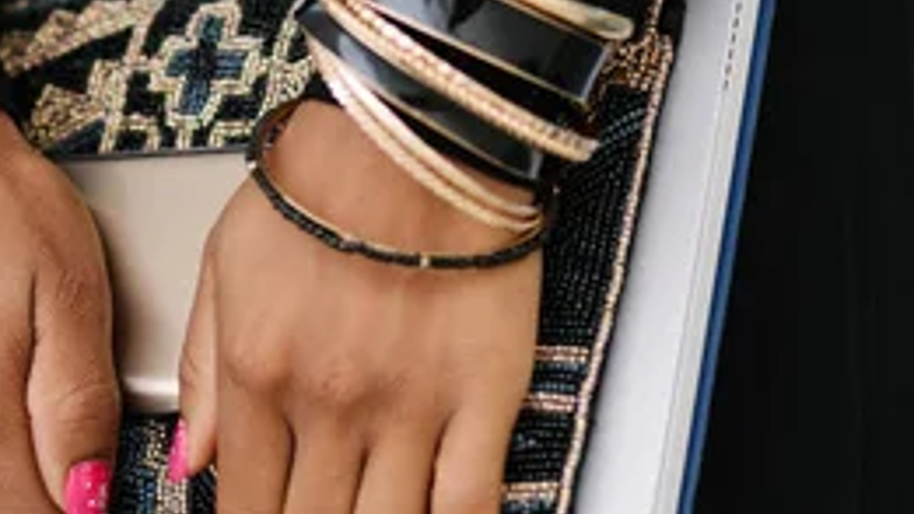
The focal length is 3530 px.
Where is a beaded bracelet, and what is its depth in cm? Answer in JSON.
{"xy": [351, 239], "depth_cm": 85.6}
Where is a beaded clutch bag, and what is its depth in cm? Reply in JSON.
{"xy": [148, 117], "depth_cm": 98.5}
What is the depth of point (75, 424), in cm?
92.2
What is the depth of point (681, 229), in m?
0.894
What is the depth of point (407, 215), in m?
0.860
